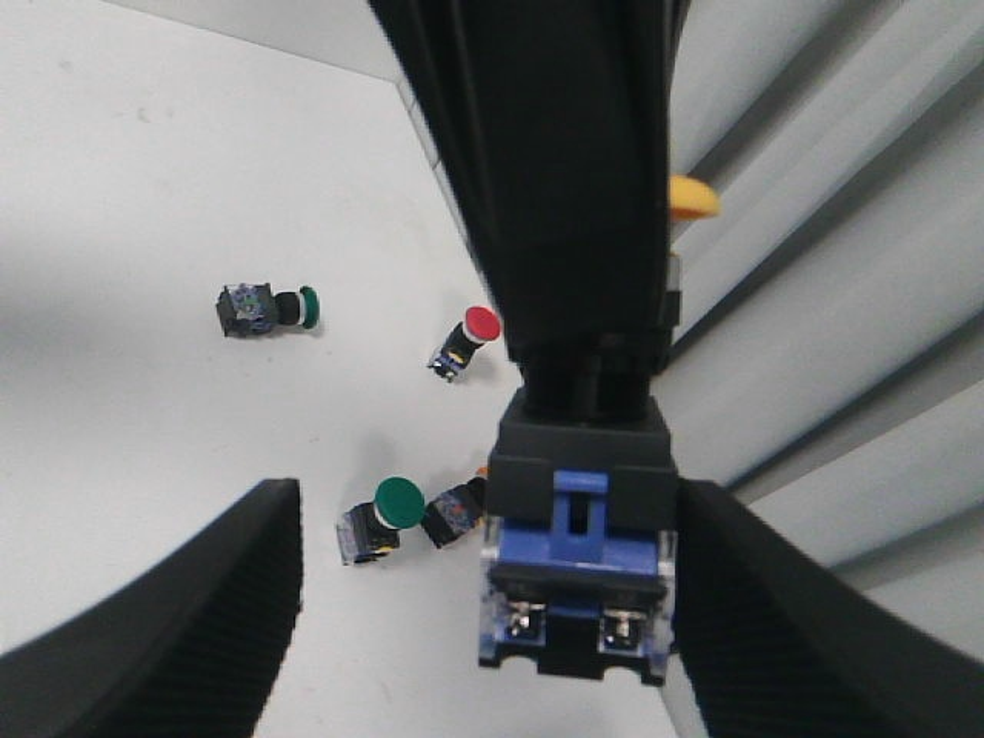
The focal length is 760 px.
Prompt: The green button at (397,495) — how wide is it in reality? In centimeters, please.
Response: 3.9 cm.

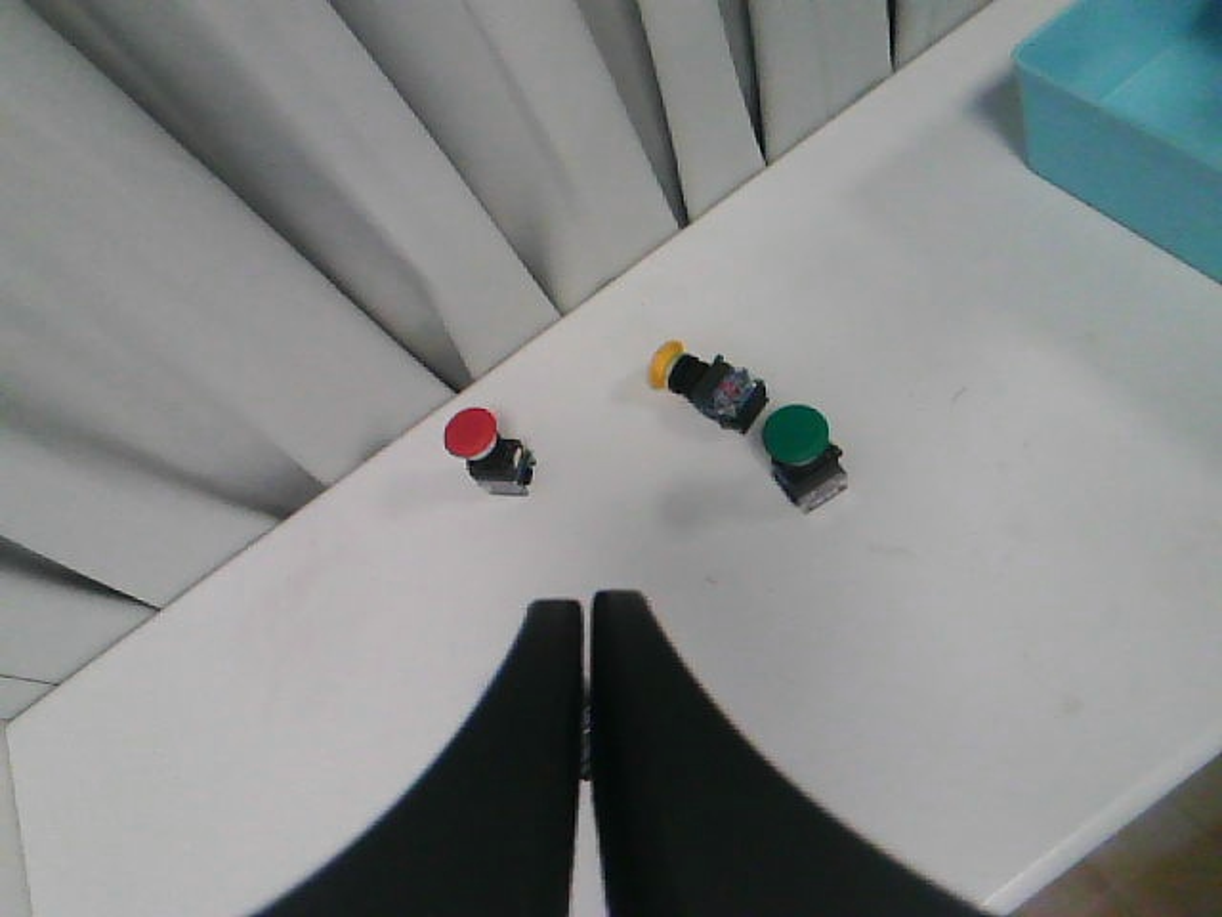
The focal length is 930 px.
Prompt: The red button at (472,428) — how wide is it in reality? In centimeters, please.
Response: 3.6 cm.

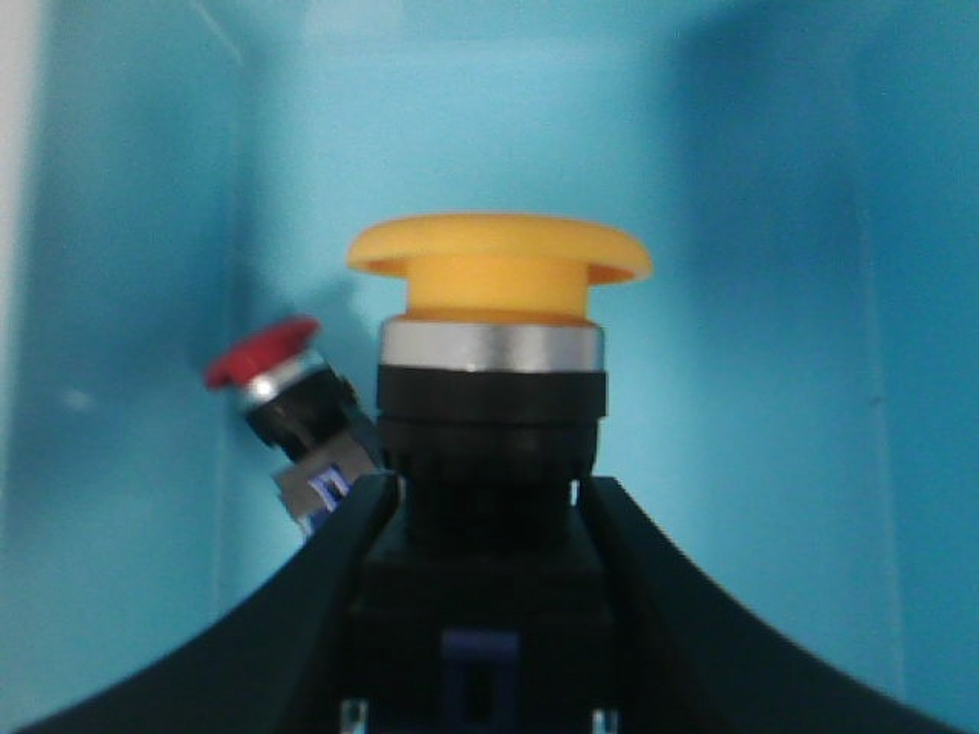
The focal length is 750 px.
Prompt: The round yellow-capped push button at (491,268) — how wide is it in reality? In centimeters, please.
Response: 1.3 cm.

